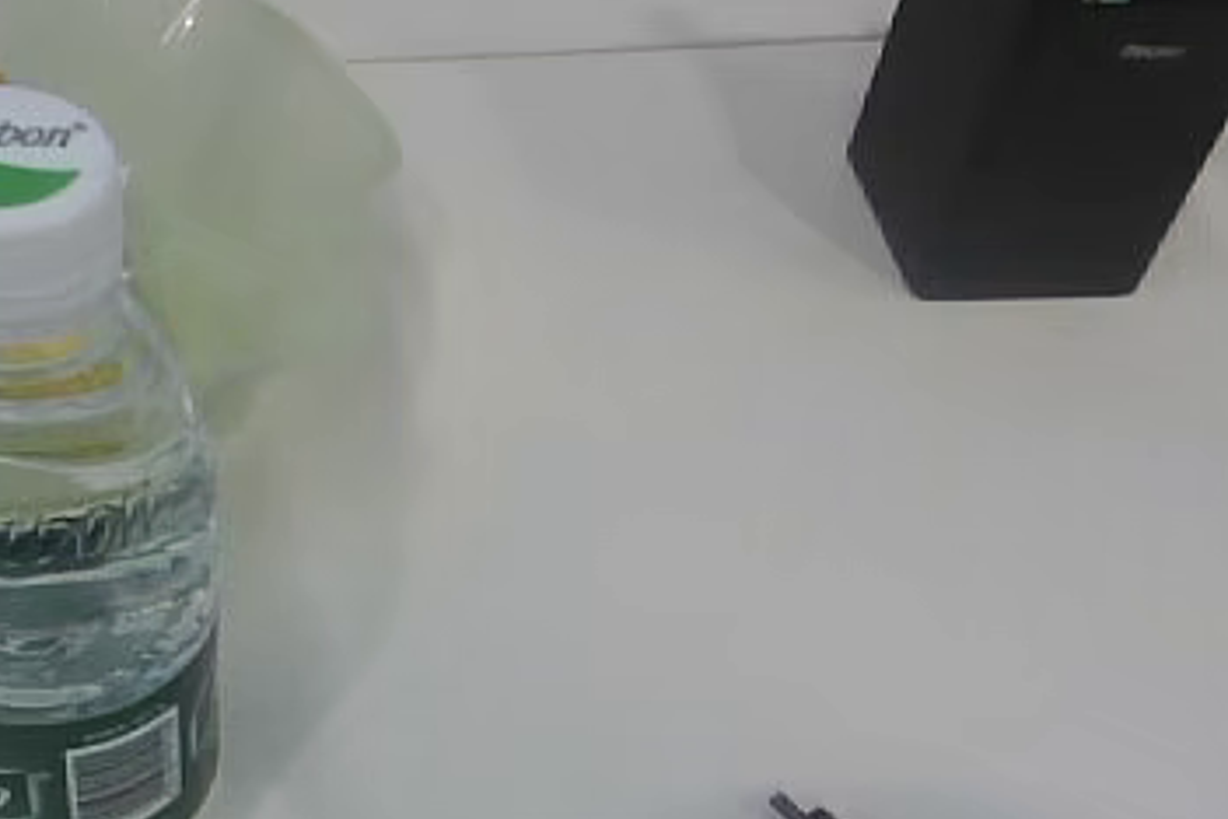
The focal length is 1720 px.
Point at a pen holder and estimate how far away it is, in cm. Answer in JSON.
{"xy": [1040, 127], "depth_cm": 46.5}
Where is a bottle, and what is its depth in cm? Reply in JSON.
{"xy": [36, 484], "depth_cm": 25.6}
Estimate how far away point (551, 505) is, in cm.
44.2
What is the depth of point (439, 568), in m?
0.424
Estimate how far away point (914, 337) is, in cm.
50.1
